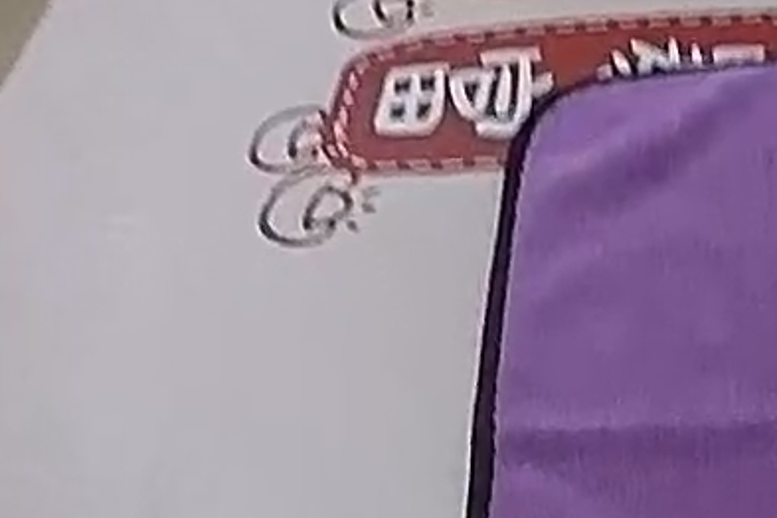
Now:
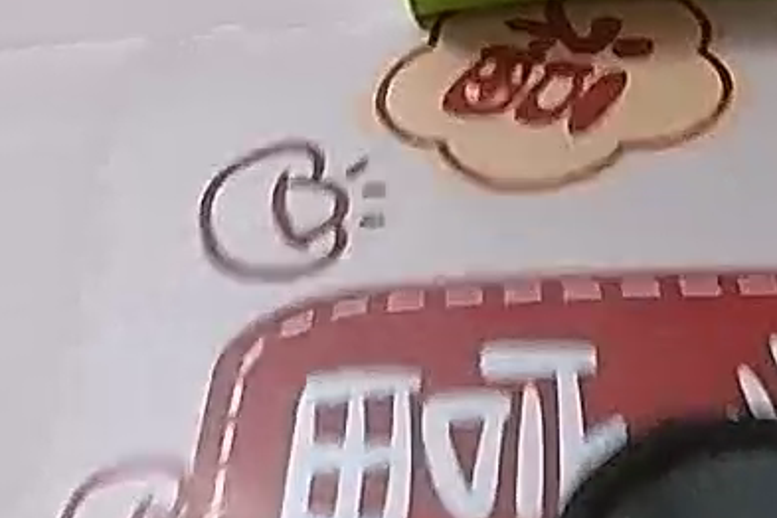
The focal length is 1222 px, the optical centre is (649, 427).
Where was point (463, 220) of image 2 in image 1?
[474, 7]
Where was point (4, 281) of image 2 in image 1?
[220, 50]
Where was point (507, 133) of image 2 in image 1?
out of view
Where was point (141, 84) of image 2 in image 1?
out of view
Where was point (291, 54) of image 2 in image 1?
out of view
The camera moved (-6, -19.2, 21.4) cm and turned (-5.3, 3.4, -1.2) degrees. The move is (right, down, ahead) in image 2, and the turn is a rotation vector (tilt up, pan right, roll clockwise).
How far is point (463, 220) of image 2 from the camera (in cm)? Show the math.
Match in image 1: (474, 7)
Lens distortion: too large to triangulate
Estimated depth ≈ 29.0 cm
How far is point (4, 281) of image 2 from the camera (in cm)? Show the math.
Match in image 1: (220, 50)
Lens distortion: too large to triangulate
Estimated depth ≈ 28.4 cm
